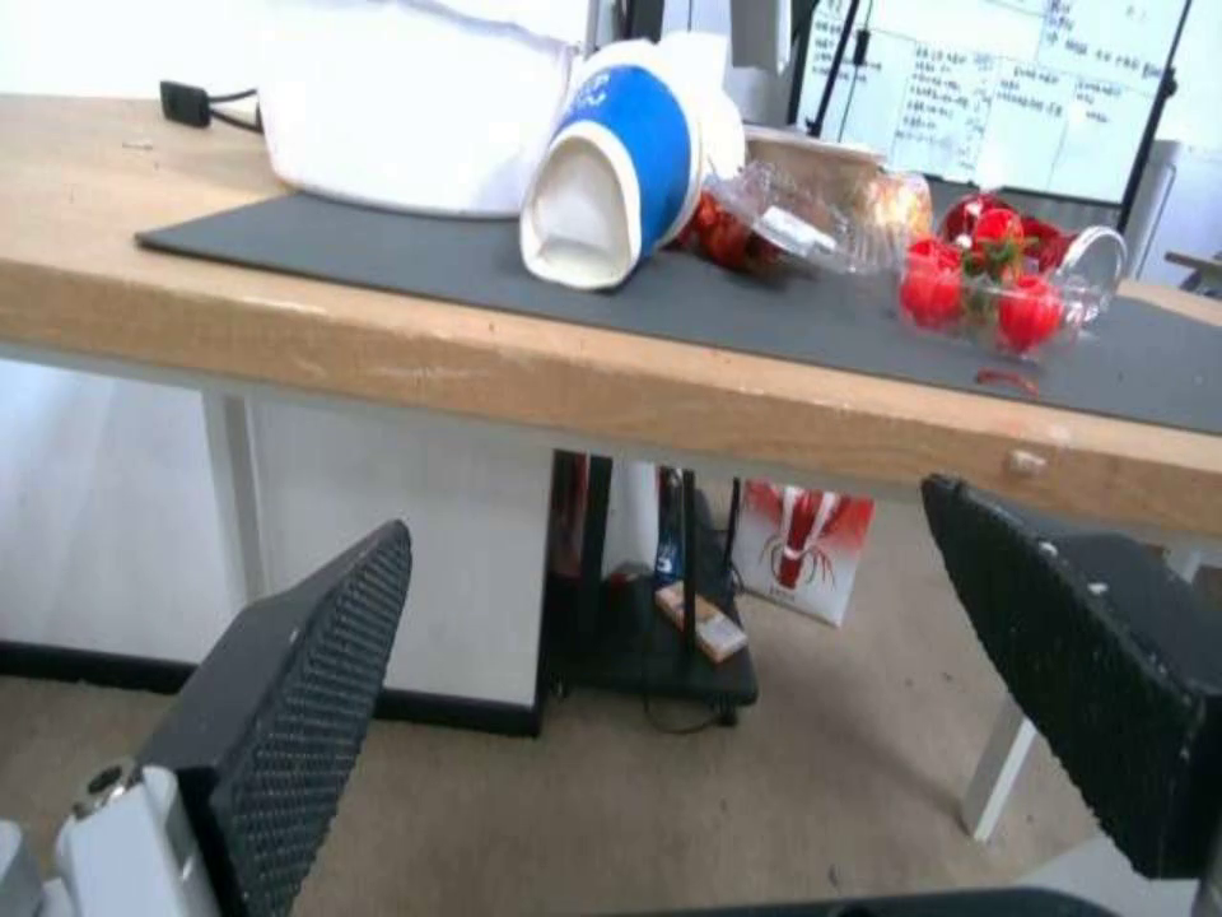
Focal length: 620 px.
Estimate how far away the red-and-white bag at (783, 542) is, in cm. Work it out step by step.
Real span ~ 27.5 cm
Endpoints: (737, 530), (857, 563)
Span in the image = sqrt((857 - 737)**2 + (563 - 530)**2) = 124 px
Depth = focal length * real span / span in the image = 620 * 27.5 / 124 = 137.5 cm
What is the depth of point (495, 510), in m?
0.933
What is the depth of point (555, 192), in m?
0.267
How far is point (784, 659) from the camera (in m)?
1.342
